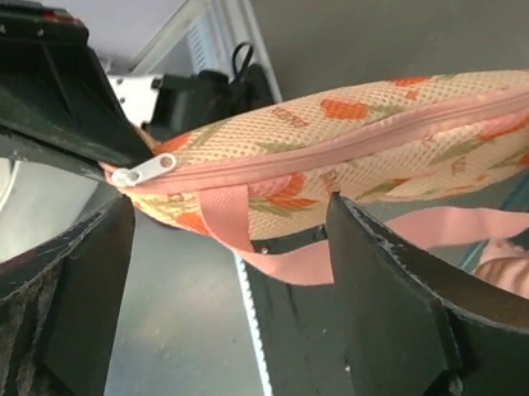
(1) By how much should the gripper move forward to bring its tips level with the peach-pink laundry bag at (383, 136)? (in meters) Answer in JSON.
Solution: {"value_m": 0.055}
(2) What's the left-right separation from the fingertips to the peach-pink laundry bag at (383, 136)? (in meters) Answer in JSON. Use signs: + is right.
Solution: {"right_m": 0.063}
